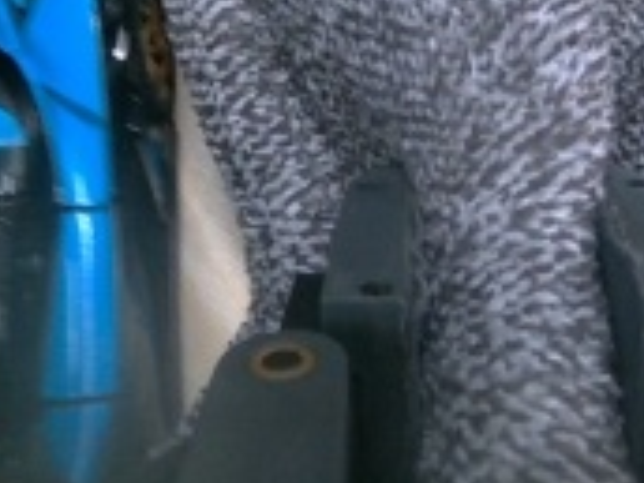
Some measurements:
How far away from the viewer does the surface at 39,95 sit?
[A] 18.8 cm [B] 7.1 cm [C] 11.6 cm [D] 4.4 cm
[C]

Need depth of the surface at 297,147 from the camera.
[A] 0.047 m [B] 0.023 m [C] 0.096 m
[C]

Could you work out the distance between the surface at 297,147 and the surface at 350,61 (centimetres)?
1.3 cm

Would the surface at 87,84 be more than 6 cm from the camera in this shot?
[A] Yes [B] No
[A]

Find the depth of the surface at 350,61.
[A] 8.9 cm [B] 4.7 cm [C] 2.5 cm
[A]

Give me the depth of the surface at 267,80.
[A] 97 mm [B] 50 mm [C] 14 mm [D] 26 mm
[A]

